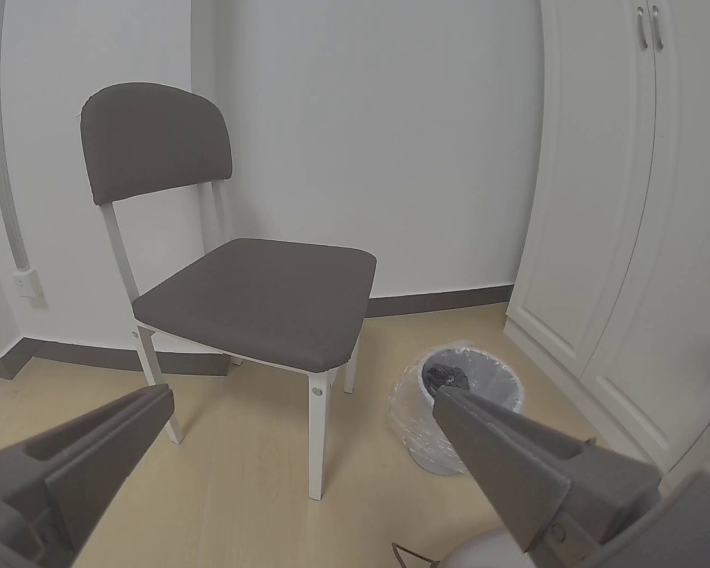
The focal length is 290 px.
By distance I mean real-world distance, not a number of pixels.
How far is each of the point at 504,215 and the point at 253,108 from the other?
3.479ft

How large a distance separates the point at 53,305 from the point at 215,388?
1.957ft

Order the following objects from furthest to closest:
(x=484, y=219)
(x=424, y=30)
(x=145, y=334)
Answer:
(x=484, y=219) > (x=424, y=30) > (x=145, y=334)

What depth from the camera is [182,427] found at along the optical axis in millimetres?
641

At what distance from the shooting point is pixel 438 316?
1.253 metres

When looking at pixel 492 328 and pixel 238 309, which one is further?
pixel 492 328

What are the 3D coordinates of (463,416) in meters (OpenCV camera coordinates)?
(0.035, 0.042, 0.086)

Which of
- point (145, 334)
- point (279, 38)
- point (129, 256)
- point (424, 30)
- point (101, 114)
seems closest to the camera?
point (101, 114)

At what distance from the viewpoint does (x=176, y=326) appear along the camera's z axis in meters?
0.371

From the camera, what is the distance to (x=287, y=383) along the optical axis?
853 mm

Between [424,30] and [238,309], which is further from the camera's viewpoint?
[424,30]

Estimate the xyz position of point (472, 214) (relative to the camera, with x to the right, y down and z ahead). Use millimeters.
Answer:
(474, -265, 1109)

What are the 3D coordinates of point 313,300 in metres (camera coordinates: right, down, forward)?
(-0.065, 0.026, 0.453)

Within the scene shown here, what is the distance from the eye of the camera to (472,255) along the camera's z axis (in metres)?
1.200

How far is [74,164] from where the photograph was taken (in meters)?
0.461

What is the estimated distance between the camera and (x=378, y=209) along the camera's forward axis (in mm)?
1009

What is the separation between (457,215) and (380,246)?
1.087ft

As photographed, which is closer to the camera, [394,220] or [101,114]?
[101,114]

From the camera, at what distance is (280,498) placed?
1.767ft

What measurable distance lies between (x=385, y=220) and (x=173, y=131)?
0.764m

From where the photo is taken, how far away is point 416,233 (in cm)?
108.8

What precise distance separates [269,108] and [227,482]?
1030mm

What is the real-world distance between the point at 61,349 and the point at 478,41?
185.0 cm
